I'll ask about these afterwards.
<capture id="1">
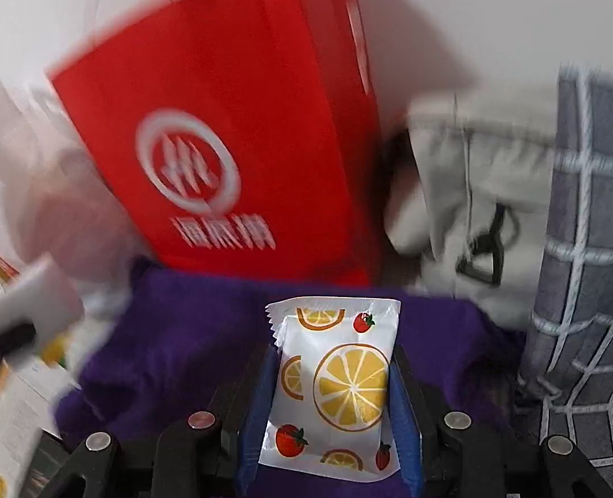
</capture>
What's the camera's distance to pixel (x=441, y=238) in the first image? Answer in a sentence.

The depth is 0.240 m.

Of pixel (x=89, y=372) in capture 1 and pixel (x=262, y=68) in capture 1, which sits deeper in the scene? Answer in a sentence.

Pixel (x=89, y=372) in capture 1 is the more distant one.

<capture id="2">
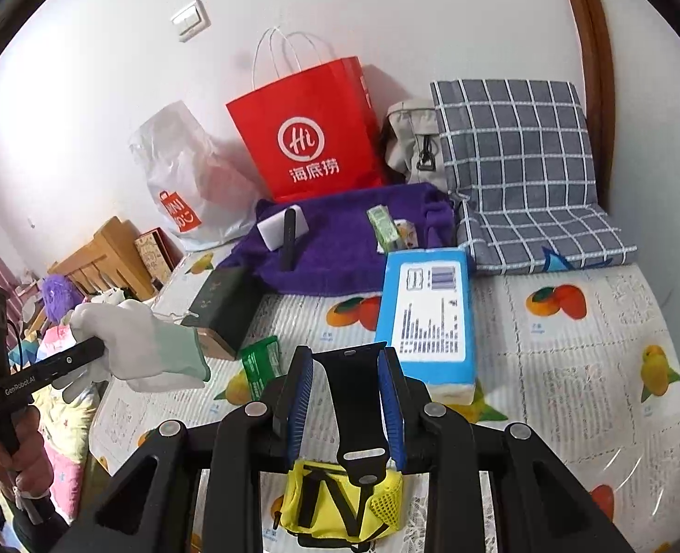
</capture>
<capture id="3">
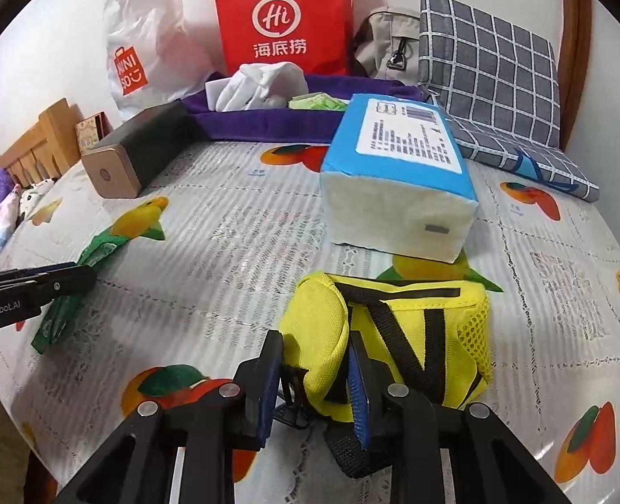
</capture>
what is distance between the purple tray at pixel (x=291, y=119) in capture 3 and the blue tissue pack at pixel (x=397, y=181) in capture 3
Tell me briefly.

Roughly 0.184 m in a straight line.

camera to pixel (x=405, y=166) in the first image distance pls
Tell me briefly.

0.258 m.

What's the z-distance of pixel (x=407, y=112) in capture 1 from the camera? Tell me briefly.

0.211 m, roughly.

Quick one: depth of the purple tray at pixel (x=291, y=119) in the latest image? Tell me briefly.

Roughly 0.267 m from the viewpoint.

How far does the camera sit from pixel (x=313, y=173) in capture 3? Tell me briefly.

Somewhere near 0.239 m.

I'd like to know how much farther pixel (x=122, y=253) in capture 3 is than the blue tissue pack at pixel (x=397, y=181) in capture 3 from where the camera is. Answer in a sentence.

I'd say 0.054 m.

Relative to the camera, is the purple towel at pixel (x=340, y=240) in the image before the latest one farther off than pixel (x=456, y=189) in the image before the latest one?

yes

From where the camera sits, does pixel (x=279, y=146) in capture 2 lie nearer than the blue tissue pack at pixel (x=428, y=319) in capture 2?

no

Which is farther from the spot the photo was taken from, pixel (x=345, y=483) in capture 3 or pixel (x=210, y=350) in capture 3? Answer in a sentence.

I'd go with pixel (x=210, y=350) in capture 3.

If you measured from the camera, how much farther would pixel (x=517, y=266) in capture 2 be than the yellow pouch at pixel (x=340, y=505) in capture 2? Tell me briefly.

Something like 0.108 m.

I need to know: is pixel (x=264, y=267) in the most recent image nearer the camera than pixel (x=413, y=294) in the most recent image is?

no

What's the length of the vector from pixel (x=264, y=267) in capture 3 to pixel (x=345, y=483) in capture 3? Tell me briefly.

0.129 m

